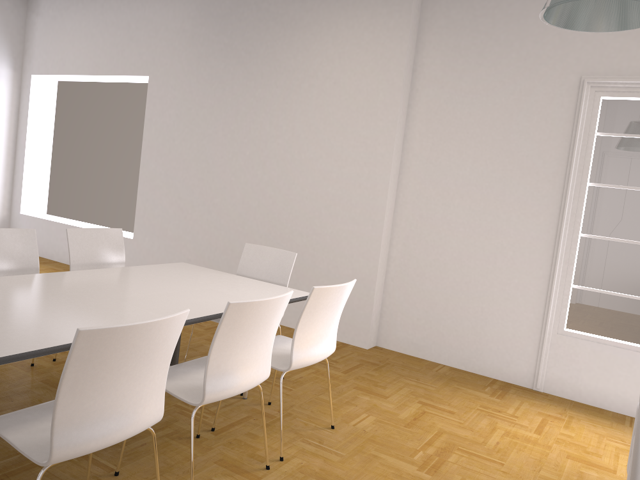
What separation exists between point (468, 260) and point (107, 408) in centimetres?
360

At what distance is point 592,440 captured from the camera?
3.75 meters

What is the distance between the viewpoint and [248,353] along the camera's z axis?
2.57 meters

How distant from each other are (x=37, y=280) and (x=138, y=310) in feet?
2.57

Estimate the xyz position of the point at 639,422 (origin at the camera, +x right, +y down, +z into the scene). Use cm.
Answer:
(109, 62, 196)

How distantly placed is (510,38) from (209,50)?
3.16 meters

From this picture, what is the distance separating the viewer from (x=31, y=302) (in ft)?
8.87

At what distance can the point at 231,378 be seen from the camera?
2505 mm

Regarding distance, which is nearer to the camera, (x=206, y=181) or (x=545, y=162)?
(x=545, y=162)

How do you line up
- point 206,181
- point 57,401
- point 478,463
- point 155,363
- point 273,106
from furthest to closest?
point 206,181
point 273,106
point 478,463
point 155,363
point 57,401

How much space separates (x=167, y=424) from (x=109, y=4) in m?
5.66

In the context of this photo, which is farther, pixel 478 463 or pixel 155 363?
pixel 478 463

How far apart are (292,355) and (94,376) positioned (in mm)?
1277

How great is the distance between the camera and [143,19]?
662 centimetres

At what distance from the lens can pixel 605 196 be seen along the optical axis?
4.39 m

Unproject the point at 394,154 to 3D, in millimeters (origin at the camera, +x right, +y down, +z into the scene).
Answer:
(671, -763, 5067)

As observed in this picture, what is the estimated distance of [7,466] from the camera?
8.54 ft

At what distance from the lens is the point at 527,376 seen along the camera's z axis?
15.3 ft

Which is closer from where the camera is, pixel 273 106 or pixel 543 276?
pixel 543 276

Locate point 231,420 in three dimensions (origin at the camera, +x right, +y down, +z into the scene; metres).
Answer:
(-0.52, 1.07, 3.38)

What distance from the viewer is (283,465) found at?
115 inches

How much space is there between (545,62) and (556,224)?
4.28ft

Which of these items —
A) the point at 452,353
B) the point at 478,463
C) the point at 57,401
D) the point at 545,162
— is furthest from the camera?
the point at 452,353
